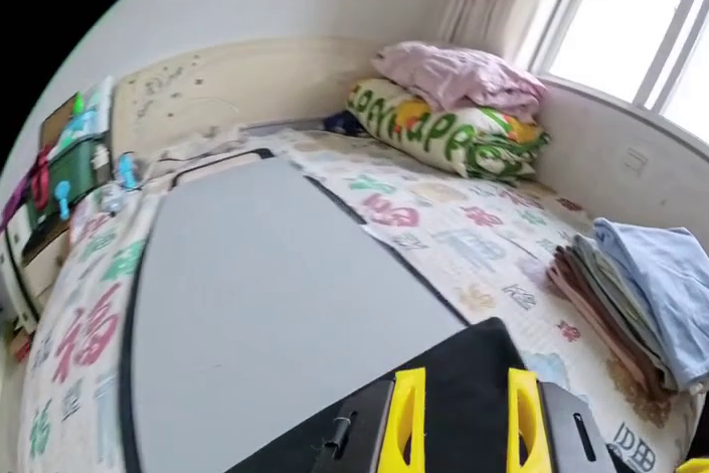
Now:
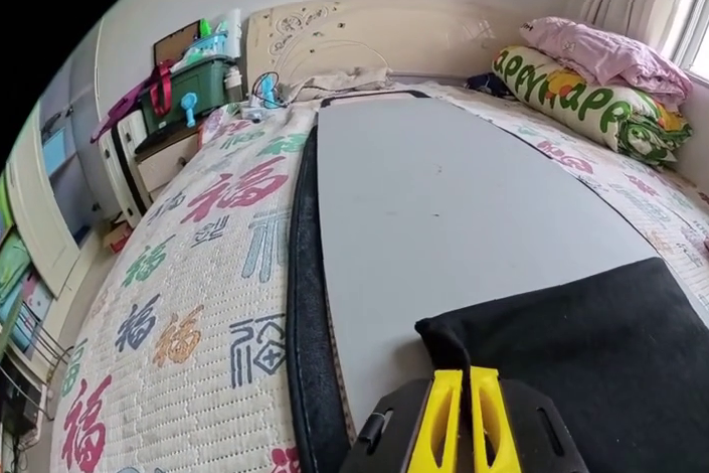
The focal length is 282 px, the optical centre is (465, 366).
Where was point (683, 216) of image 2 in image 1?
[525, 243]
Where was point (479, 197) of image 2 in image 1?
[261, 323]
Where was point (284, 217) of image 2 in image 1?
[115, 380]
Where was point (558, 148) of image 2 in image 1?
[387, 199]
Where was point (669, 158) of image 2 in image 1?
[525, 170]
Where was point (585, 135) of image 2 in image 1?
[433, 166]
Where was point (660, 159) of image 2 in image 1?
[515, 174]
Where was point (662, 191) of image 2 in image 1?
[508, 215]
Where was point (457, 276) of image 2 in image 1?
[231, 443]
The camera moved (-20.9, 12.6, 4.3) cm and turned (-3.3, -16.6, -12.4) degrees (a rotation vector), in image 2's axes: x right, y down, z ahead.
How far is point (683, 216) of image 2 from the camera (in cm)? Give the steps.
In image 1: (525, 243)
Lens distortion: too large to triangulate
Depth: about 71.2 cm
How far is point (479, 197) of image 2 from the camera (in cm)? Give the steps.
In image 1: (261, 323)
Lens distortion: too large to triangulate
Depth: about 41.8 cm
